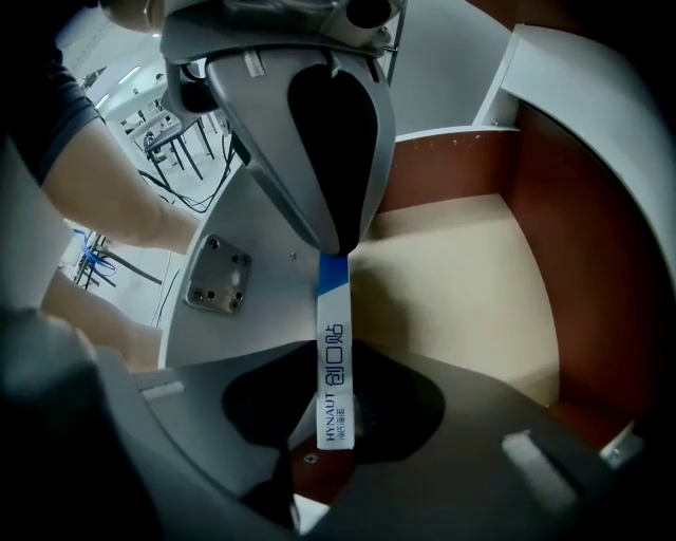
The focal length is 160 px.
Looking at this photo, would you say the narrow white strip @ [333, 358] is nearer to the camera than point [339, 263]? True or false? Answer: True
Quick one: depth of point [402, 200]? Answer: 20.3 centimetres
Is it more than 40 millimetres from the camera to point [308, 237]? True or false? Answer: True
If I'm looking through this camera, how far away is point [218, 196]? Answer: 9.0 centimetres
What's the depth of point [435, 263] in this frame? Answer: 17.0 centimetres
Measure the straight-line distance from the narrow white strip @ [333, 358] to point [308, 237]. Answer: 7.8 centimetres
